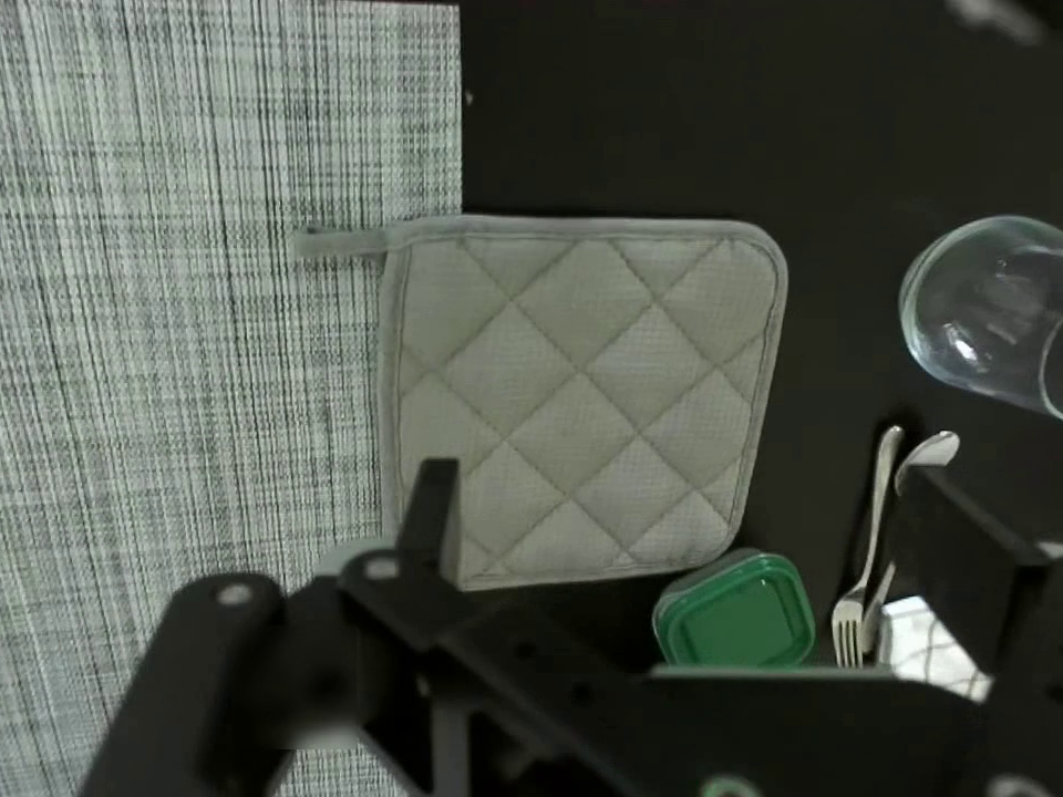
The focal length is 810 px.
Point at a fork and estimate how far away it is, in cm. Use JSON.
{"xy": [850, 604], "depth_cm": 52.6}
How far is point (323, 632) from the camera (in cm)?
11.1
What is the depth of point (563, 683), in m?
0.085
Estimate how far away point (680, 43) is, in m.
0.361
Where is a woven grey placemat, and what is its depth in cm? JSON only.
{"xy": [92, 433], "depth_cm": 37.2}
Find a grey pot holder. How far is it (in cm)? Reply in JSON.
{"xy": [579, 330], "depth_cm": 39.8}
